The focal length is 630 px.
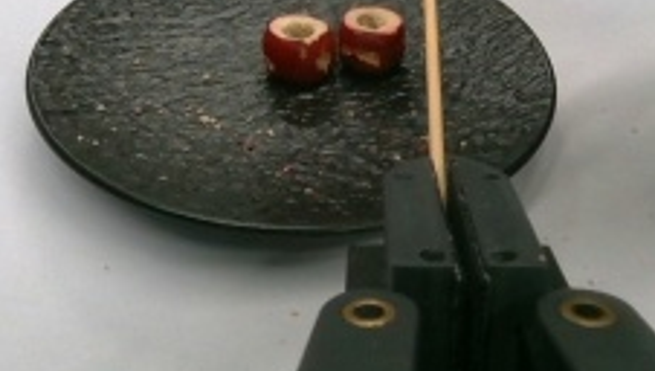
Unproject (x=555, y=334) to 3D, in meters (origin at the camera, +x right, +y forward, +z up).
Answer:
(0.024, 0.065, -0.016)

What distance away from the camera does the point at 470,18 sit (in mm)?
296

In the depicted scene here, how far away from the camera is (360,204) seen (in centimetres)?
20.5

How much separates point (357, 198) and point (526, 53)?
0.381 feet

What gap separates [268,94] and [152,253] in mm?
85

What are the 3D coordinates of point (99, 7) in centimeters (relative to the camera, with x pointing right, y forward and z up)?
(-9.9, 28.2, 7.8)

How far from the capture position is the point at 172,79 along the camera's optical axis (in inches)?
10.29

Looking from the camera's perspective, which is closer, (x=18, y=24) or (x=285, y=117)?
(x=285, y=117)

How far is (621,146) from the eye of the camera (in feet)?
0.854

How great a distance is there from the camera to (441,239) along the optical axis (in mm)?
84

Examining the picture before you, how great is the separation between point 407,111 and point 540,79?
5.7 cm

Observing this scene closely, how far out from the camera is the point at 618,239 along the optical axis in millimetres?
221

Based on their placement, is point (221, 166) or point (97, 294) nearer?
point (97, 294)

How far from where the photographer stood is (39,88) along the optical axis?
9.18 inches

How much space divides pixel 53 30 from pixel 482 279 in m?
0.238

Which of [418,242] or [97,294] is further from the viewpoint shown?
[97,294]

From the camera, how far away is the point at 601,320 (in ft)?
0.221
